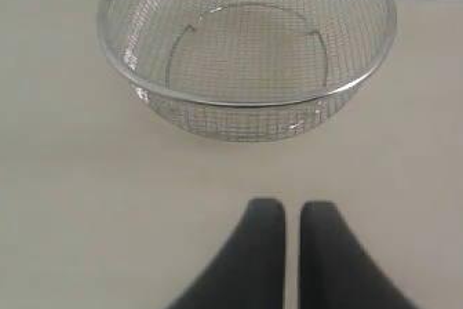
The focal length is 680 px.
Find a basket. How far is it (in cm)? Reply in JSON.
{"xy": [244, 32], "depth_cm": 60.7}
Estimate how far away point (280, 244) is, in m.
0.09
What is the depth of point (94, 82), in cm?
52.7
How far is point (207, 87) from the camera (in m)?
0.52
